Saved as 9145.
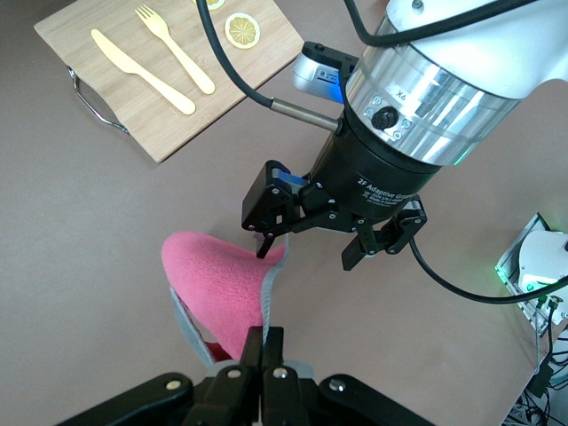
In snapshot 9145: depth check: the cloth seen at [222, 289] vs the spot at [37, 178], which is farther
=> spot at [37, 178]
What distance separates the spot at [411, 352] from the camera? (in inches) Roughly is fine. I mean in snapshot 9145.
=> 27
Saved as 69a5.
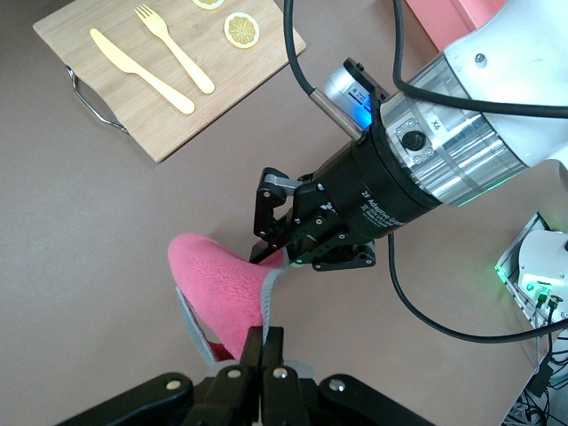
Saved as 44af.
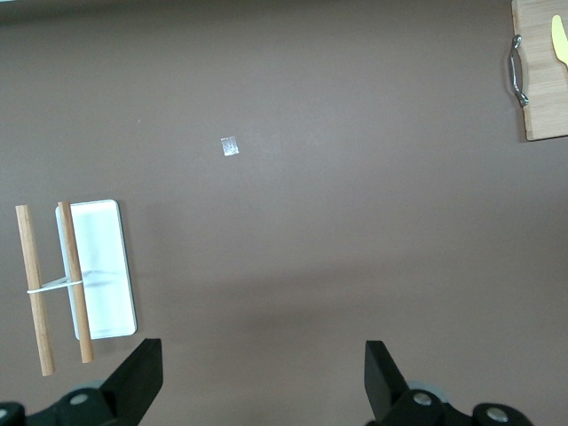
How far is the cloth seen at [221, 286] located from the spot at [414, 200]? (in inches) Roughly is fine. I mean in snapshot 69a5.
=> 6
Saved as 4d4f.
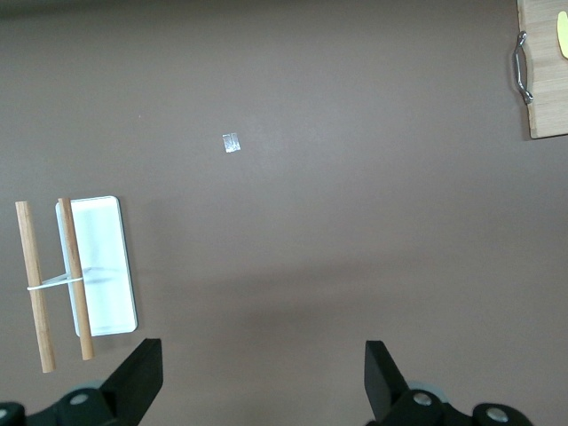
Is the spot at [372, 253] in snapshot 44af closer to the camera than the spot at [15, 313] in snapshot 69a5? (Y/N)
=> N
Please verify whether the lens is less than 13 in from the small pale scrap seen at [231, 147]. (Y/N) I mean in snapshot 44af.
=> N
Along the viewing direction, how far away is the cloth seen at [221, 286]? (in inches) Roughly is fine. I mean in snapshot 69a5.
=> 7
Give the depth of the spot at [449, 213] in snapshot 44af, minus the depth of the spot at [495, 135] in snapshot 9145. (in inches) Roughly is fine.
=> -8
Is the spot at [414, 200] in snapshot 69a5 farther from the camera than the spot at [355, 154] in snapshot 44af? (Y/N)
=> N
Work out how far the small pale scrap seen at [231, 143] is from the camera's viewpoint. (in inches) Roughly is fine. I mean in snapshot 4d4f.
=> 23
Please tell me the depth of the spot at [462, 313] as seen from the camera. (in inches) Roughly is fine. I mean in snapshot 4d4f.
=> 24
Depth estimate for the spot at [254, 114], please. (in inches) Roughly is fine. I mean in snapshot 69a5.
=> 23
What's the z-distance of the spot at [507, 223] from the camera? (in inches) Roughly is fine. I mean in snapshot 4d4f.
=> 24
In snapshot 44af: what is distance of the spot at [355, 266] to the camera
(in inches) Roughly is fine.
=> 24
